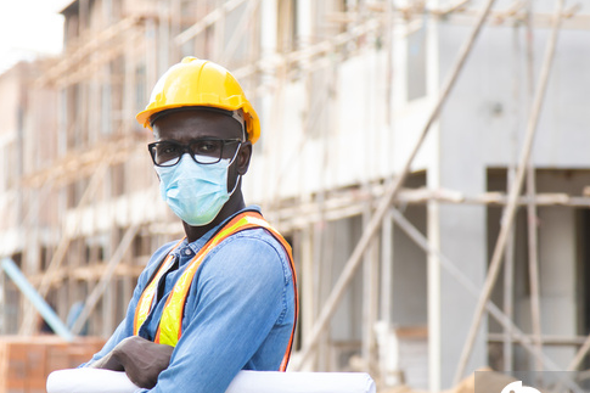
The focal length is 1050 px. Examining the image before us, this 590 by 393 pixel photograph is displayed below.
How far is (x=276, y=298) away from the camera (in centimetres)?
227

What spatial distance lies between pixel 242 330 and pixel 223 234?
10.9 inches

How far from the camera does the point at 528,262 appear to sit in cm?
1484

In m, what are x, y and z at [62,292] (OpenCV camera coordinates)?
(-5.25, 2.17, 23.51)

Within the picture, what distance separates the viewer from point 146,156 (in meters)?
18.6

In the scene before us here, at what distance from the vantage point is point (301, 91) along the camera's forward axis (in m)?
14.8

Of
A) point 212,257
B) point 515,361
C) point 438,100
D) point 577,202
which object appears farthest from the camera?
point 515,361

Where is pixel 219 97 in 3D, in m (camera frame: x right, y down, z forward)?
(-0.17, -0.22, 2.38)

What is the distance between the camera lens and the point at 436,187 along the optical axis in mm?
11308

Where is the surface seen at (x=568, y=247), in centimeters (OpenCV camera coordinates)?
(346, 65, 1324)

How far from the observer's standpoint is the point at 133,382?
2245mm

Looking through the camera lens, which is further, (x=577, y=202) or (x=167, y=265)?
(x=577, y=202)

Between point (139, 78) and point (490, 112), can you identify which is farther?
point (139, 78)

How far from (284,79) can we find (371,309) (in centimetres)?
443

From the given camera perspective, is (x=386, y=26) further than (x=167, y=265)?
Yes

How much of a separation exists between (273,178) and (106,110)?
9124 millimetres

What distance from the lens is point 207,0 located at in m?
17.7

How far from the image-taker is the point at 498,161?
454 inches

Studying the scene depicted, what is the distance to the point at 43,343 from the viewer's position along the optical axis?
25.5ft

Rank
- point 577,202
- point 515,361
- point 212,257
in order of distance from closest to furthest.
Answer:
point 212,257, point 577,202, point 515,361

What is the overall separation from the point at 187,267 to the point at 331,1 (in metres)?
12.3

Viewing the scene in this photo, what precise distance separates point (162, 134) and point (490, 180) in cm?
1233

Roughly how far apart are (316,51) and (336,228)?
2.73 m
